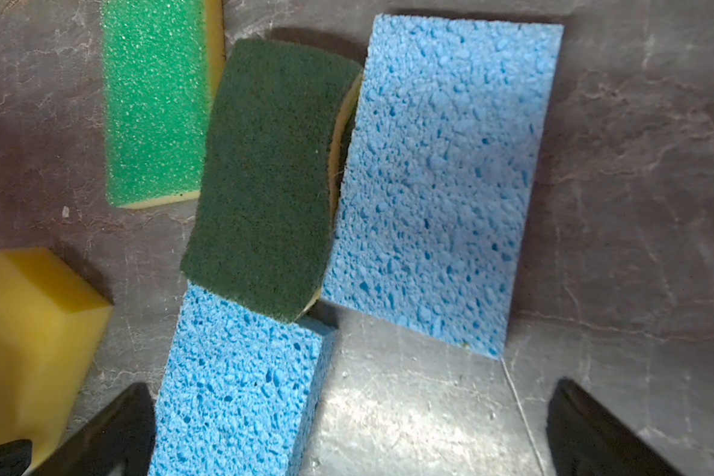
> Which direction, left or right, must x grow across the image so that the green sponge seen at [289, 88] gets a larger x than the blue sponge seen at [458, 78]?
left
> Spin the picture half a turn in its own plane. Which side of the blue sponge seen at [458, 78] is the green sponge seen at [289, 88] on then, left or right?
right
